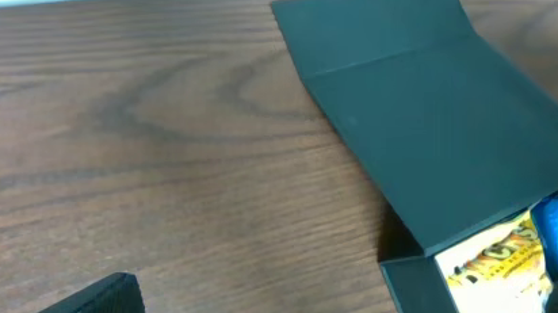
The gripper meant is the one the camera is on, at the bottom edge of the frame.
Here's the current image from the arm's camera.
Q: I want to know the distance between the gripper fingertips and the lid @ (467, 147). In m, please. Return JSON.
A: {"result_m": 0.269}
